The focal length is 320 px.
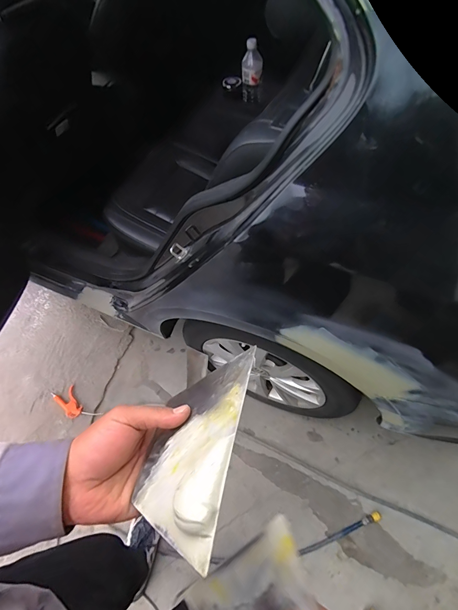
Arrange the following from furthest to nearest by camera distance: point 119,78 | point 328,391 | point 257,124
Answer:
point 119,78
point 328,391
point 257,124

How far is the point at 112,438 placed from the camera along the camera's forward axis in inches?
10.78

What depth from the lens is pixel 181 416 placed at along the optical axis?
0.990 feet

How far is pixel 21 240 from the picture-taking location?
1379 mm

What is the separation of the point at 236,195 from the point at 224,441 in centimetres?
49.2

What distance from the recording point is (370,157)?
457 mm

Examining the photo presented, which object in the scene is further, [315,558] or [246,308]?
[315,558]

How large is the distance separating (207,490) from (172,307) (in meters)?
0.639

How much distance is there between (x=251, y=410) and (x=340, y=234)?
0.967 meters

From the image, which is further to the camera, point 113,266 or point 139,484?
point 113,266

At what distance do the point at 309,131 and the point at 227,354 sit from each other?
2.448ft

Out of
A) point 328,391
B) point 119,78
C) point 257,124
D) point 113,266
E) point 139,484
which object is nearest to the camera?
point 139,484

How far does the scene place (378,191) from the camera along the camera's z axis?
0.474m

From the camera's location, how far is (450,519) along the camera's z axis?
1082 millimetres

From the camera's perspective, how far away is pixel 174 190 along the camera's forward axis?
1.301 m

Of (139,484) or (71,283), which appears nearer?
(139,484)

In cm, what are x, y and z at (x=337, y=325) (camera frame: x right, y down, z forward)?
(21.2, 4.0, 62.7)

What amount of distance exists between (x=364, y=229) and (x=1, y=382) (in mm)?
1612

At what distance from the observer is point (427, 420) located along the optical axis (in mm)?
768

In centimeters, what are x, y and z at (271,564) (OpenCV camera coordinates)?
(3.1, 18.8, 23.2)

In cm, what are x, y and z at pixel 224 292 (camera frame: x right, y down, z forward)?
(-1.0, -2.7, 68.7)

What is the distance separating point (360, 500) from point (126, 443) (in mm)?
1170

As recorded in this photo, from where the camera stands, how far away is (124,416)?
28.9 cm
